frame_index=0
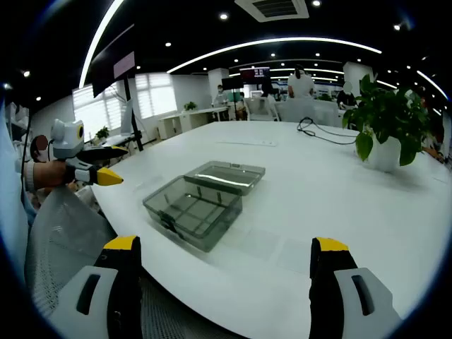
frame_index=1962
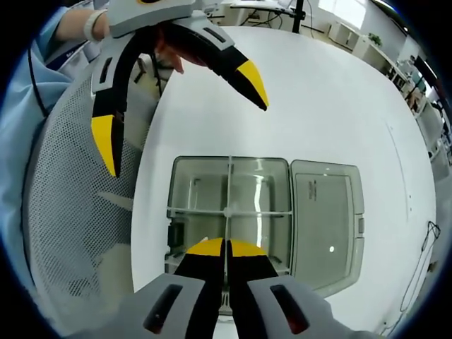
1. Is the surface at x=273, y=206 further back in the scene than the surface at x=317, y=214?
yes
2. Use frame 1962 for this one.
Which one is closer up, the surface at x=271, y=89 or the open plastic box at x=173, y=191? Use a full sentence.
Measured from the camera, the closer of the surface at x=271, y=89 and the open plastic box at x=173, y=191 is the open plastic box at x=173, y=191.
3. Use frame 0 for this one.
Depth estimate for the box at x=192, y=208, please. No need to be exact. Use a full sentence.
The camera is separated from the box at x=192, y=208 by 300 millimetres.
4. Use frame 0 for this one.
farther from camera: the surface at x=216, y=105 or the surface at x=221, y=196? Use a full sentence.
Given the surface at x=216, y=105 and the surface at x=221, y=196, the farther one from the lens is the surface at x=216, y=105.
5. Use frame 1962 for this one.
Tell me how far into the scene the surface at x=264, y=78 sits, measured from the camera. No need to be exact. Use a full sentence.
From where the picture was taken, the surface at x=264, y=78 is about 247 millimetres away.
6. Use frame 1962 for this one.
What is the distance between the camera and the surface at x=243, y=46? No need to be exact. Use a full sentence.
In camera coordinates, the surface at x=243, y=46 has a depth of 302 millimetres.
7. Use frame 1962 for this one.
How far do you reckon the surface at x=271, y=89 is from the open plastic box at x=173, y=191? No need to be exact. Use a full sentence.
The distance from the surface at x=271, y=89 to the open plastic box at x=173, y=191 is 235 millimetres.
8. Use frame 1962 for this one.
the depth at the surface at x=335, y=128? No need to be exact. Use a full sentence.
The z-distance from the camera to the surface at x=335, y=128 is 204 millimetres.
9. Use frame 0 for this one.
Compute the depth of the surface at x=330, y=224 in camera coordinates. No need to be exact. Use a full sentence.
Seen from the camera, the surface at x=330, y=224 lies at a depth of 202 millimetres.
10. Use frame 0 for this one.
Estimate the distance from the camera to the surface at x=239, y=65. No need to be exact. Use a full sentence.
The surface at x=239, y=65 appears at a camera distance of 5022 millimetres.
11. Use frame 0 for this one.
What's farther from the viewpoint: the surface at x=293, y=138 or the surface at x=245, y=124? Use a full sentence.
Of the surface at x=293, y=138 and the surface at x=245, y=124, the one with the larger depth is the surface at x=245, y=124.
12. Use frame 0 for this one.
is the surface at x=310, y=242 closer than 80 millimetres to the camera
no
